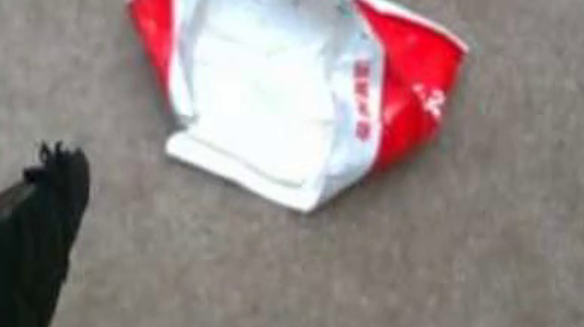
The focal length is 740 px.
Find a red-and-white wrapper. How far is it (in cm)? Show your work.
Location: (295, 71)
Endpoints: (130, 11), (426, 141)
Apparent size = sqrt((426 - 130)**2 + (141 - 11)**2) = 323 px
Physical size ~ 14.0 cm
Distance from the camera = focal length * physical size / apparent size = 740 * 14.0 / 323 = 32.1 cm
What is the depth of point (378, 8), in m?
0.368
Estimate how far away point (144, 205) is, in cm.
31.5
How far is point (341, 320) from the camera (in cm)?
30.1
